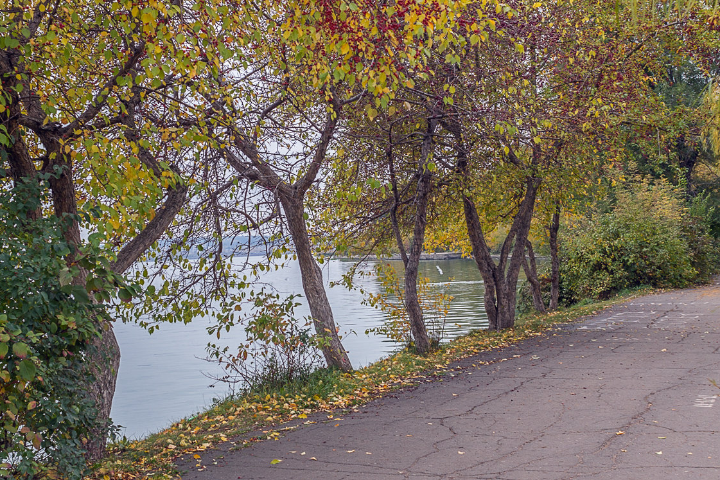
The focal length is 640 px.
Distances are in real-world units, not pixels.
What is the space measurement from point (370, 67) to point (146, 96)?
87.3 inches

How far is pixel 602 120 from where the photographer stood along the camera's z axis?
1176 centimetres

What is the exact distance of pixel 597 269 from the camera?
77.5 feet

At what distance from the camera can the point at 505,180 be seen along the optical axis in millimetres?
12586

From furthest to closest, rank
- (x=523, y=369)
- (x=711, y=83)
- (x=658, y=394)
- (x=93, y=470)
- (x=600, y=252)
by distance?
(x=600, y=252) → (x=523, y=369) → (x=658, y=394) → (x=93, y=470) → (x=711, y=83)

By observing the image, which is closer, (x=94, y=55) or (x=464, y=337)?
(x=94, y=55)

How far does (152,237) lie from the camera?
7.33 m

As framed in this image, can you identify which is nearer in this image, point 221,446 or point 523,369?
point 221,446

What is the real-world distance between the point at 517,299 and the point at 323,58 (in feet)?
67.4

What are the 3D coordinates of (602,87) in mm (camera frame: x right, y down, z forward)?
(4621, -2917, 12135)

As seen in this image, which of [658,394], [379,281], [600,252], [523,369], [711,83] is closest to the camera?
[711,83]

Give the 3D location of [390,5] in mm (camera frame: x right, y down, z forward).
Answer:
(329, -2495, 6775)

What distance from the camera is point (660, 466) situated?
16.8 feet

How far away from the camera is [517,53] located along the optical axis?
11081mm

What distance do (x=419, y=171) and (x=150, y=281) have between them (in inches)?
200

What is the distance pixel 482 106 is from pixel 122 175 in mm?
6777

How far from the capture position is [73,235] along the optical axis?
6297 mm

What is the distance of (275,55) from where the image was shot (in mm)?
7648

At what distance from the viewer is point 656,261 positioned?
22603mm

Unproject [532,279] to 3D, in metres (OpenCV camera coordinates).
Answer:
(5.22, 1.21, 19.32)

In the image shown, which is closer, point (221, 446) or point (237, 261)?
point (221, 446)

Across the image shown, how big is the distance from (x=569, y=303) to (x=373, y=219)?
47.8 feet

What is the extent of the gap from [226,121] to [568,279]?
19756mm
